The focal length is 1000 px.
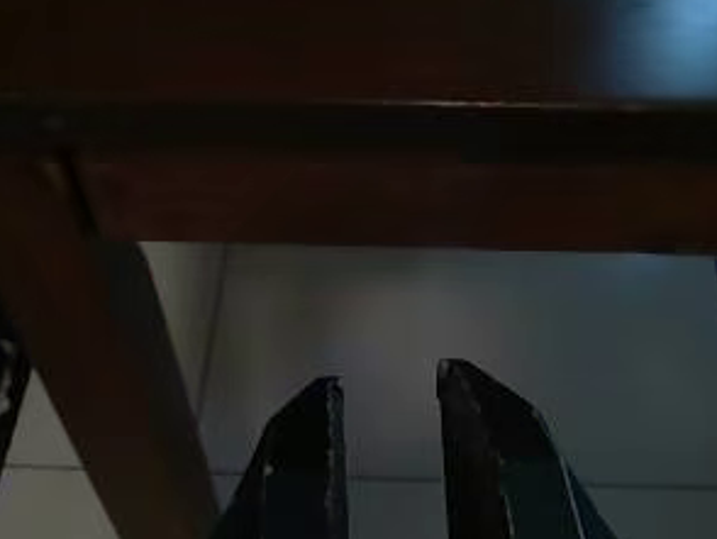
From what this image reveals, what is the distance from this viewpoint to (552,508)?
0.269ft

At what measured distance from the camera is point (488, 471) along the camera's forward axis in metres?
0.087

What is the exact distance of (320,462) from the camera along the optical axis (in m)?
0.088

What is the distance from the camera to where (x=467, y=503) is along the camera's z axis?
0.091 metres

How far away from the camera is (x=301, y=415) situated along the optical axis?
97mm

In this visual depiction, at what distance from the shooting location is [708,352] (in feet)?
2.907

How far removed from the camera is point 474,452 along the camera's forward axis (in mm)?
92
